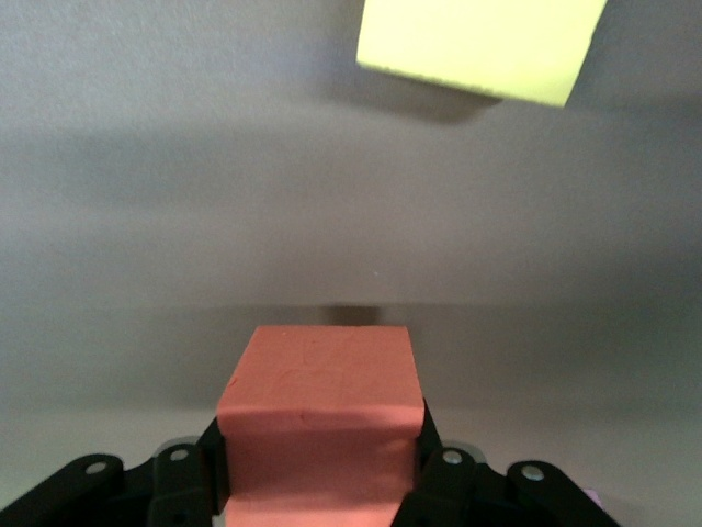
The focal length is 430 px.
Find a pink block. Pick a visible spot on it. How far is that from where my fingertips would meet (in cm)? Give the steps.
Where the fingertips would meet: pixel (327, 429), depth ≈ 16.4 cm
Pink block: pixel (320, 411), depth ≈ 12.1 cm
Ahead = object depth − fingertip depth = 12.1 − 16.4 = -4.3 cm
Right of the fingertips ≈ 0.1 cm
Down from the fingertips ≈ -2.2 cm
Total distance = √(ahead² + right² + down²) = √((-4.3)² + 0.1² + (-2.2)²) = 4.8 cm
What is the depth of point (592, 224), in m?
0.18
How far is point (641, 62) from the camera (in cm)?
15.9
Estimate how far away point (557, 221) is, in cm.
18.5
